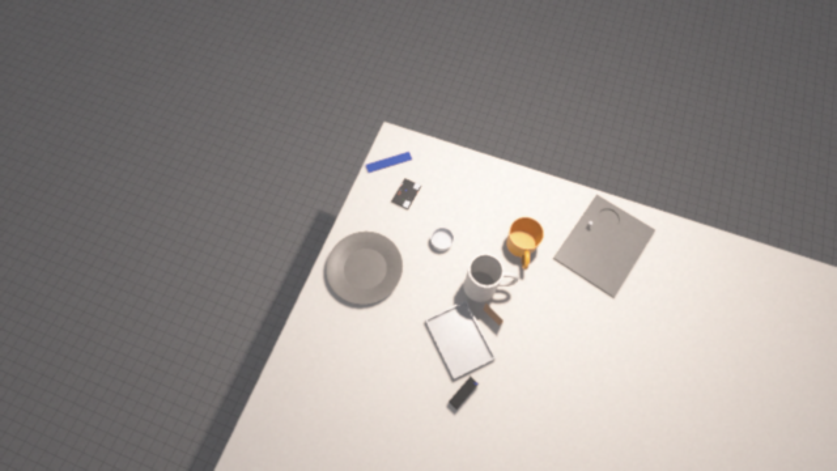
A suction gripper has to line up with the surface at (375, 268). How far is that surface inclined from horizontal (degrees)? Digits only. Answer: 0
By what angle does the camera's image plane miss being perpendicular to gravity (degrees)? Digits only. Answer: 23
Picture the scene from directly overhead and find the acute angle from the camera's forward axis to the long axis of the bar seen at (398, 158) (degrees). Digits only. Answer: 70
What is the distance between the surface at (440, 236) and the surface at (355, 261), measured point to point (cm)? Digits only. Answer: 20
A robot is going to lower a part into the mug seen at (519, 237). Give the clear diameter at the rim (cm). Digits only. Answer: 7
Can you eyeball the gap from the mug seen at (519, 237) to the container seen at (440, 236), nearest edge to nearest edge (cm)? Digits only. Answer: 12
